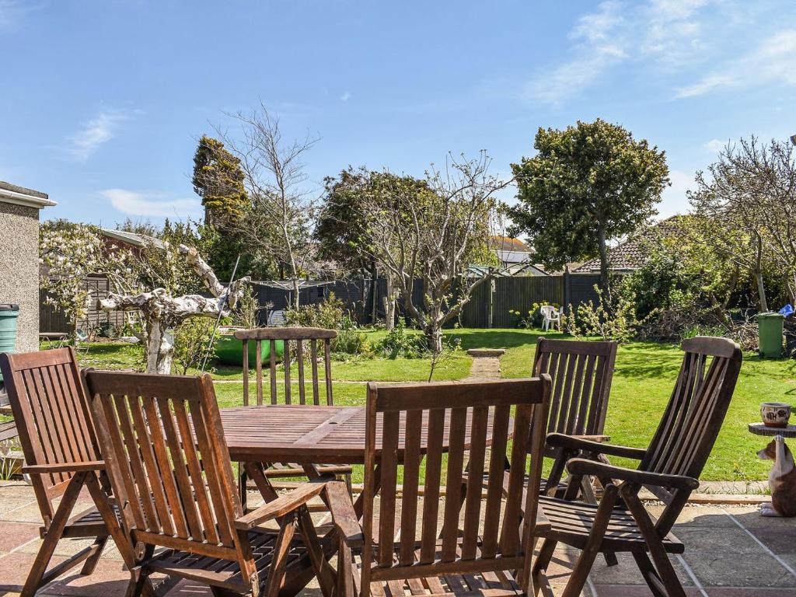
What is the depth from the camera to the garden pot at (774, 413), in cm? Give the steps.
Opposite edges: (760, 413), (791, 413)
True size across the line of sight ≈ 16.9 cm
Size in the image = 791 - 760 = 31 px
Focal length ≈ 610 px
Depth = focal length * true size / size in the image = 610 * 16.9 / 31 = 332.5 cm
